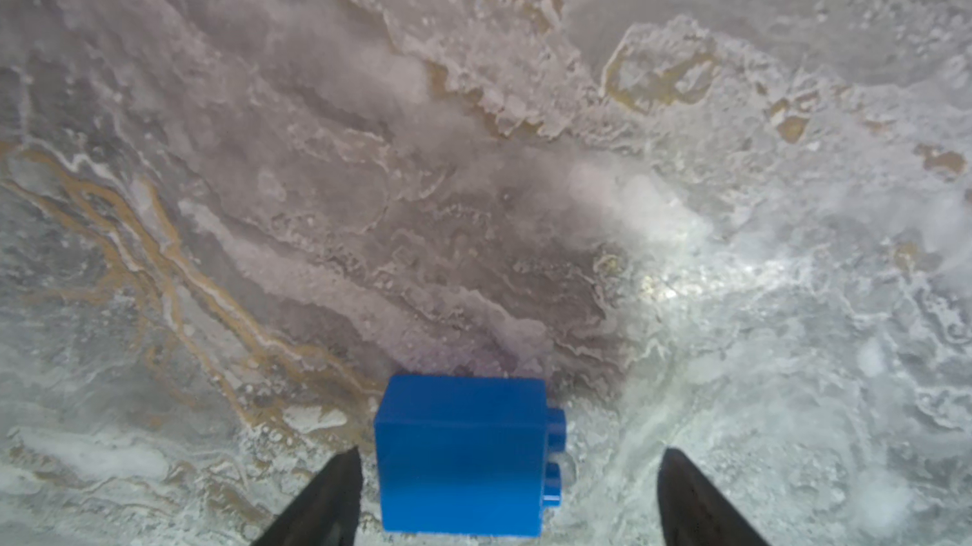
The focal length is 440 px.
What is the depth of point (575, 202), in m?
0.095
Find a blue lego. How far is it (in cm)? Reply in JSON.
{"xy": [469, 435], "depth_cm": 9.5}
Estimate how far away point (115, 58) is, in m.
0.086
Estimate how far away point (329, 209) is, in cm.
9.6
